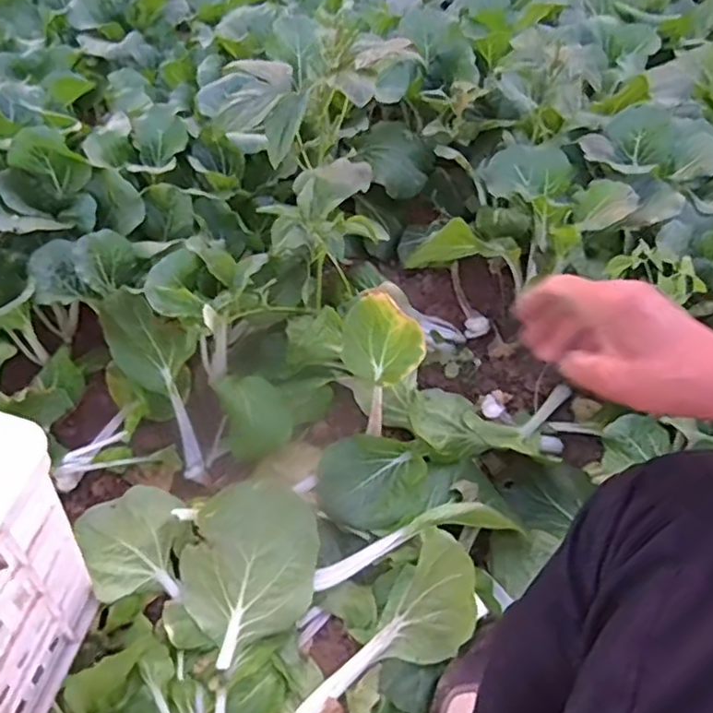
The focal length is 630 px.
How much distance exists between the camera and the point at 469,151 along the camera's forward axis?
1.053 metres

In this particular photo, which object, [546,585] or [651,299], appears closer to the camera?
[651,299]

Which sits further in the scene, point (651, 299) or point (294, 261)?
point (294, 261)

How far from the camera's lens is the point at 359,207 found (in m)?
1.039

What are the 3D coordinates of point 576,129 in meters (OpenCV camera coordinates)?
(0.318, -0.329, 0.919)

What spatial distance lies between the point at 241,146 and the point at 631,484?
2.174 feet

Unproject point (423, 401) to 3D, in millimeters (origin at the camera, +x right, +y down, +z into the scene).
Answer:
(87, 58, 833)

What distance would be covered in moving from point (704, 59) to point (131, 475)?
1231mm

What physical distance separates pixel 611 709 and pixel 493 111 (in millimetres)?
964

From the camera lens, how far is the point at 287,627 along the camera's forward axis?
2.169 feet

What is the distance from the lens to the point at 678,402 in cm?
34.3

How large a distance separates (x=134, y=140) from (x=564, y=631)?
75.1 cm

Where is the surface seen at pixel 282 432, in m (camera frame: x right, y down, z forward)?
(-0.090, 0.091, 0.767)

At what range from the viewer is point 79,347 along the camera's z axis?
84.7 centimetres

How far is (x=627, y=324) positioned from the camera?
0.352 m

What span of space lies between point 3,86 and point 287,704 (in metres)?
0.893

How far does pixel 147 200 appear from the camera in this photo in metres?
0.786

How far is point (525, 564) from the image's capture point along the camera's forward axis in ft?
2.463

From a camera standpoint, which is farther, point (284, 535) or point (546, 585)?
point (284, 535)

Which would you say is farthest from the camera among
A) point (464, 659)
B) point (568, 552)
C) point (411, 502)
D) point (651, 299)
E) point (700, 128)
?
point (700, 128)

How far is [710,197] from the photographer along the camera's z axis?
86.7 centimetres

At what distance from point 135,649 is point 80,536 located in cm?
15.5

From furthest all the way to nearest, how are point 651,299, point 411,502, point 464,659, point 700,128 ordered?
point 700,128 > point 411,502 > point 464,659 > point 651,299
